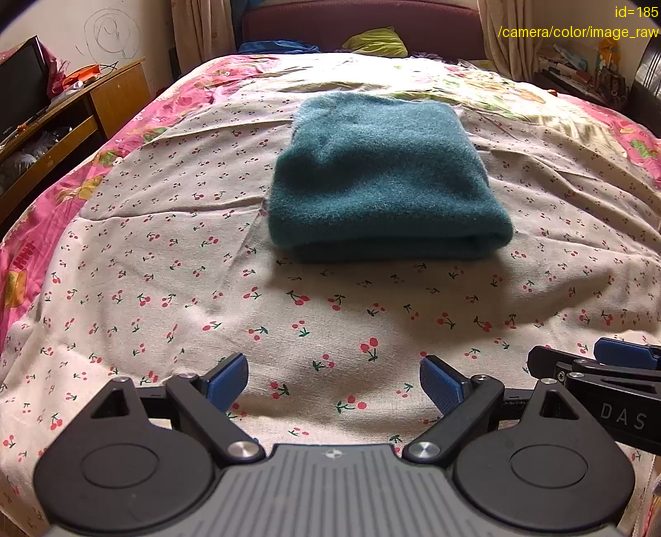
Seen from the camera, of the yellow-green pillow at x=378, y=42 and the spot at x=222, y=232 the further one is the yellow-green pillow at x=378, y=42.
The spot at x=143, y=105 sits 102 centimeters from the camera.
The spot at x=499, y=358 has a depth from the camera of 20 centimeters.
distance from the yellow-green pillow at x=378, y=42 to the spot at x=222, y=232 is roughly 183 centimeters
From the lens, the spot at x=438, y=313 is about 24 centimeters away.
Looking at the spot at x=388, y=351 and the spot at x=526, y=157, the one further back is the spot at x=526, y=157.
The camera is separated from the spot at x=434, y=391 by 12 centimeters.
